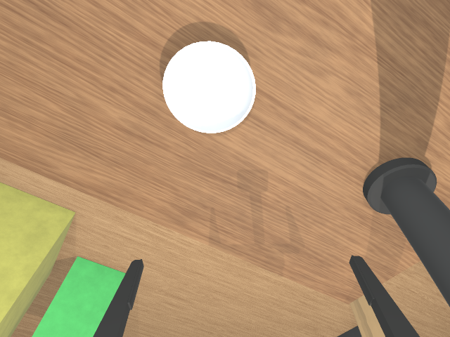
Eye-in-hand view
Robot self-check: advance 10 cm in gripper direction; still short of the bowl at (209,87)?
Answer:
yes
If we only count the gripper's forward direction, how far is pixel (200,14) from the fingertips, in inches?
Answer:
About 9.4 in, forward only.
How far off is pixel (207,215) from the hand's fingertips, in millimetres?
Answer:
It's 318 mm.
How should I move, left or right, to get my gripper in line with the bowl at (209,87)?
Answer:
Should be left.
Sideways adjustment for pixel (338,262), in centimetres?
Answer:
Roughly 20.1 cm right.
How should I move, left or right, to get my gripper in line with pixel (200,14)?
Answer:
I'm going with left.
